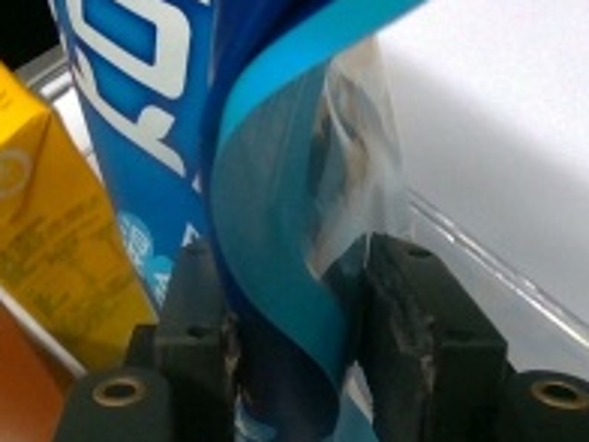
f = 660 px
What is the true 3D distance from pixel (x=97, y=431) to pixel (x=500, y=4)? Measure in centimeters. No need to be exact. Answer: 32
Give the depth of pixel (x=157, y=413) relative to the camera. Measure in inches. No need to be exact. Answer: 3
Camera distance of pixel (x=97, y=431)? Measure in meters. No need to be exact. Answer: 0.06
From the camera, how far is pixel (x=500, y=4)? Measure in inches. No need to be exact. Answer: 13
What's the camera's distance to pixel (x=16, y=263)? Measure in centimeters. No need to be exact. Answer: 18
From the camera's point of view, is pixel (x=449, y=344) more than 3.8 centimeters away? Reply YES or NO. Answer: YES
